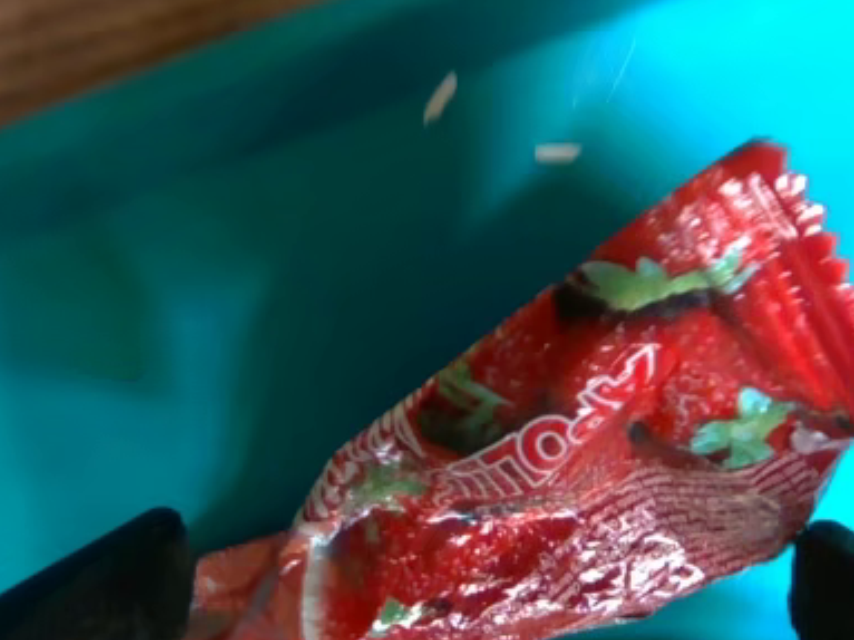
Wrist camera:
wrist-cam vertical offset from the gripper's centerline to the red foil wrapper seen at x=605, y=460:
up 19 millimeters
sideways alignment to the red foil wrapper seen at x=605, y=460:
right 13 millimeters
